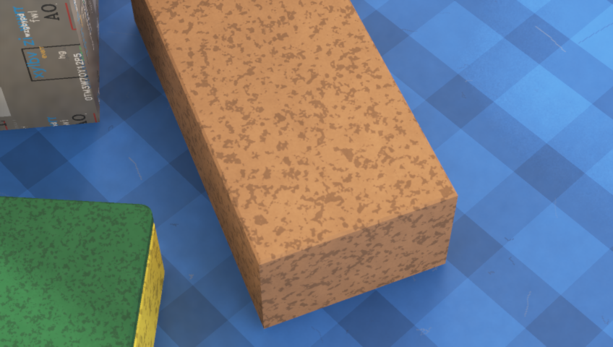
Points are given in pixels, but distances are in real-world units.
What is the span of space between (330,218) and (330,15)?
75mm

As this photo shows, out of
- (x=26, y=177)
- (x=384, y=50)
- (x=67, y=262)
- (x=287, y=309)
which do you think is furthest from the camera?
(x=384, y=50)

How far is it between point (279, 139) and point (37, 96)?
9.0 cm

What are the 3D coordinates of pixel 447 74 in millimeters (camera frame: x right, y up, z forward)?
(49, 35, 422)

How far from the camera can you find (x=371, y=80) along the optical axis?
0.37 meters

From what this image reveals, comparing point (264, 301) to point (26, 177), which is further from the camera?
point (26, 177)

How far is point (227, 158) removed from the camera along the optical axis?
35.3 cm

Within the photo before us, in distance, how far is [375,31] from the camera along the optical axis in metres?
0.43

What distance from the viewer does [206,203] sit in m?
0.39

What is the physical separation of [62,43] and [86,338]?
9.9cm

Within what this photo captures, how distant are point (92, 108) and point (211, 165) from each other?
62 mm

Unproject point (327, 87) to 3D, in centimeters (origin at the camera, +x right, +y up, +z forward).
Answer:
(0.6, 2.6, 36.8)

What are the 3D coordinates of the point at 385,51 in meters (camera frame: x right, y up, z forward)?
(0.028, 0.043, 0.428)

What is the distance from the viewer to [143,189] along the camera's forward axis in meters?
0.40

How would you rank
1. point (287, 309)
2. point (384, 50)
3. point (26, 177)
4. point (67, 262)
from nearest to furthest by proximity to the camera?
1. point (67, 262)
2. point (287, 309)
3. point (26, 177)
4. point (384, 50)

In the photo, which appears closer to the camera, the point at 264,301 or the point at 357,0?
the point at 264,301

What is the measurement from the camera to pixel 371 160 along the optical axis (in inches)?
13.89

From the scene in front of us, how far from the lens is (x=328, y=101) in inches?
14.35

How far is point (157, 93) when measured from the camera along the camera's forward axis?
418 millimetres

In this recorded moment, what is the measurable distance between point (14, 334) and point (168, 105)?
11.5 cm

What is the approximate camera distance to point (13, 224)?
34.6cm
